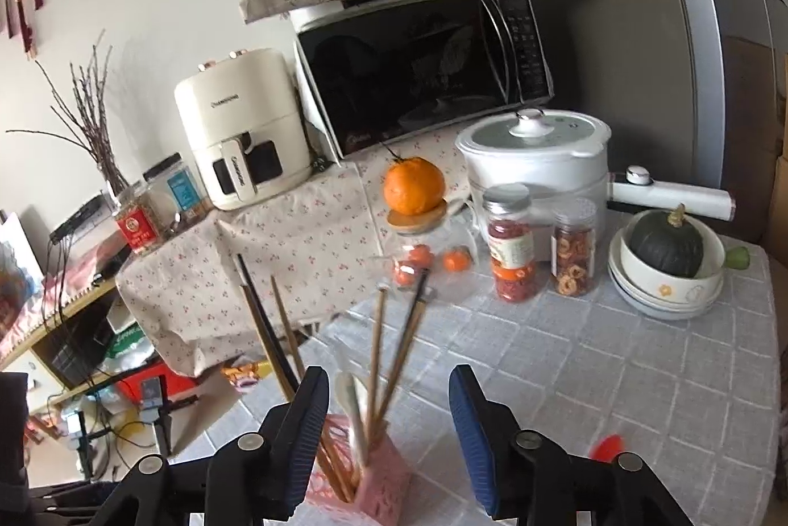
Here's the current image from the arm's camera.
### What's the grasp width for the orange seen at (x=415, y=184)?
7.7cm, roughly.

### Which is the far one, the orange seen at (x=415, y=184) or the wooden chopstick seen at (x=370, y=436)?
My answer is the orange.

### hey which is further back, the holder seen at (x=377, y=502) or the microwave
The more distant is the microwave.

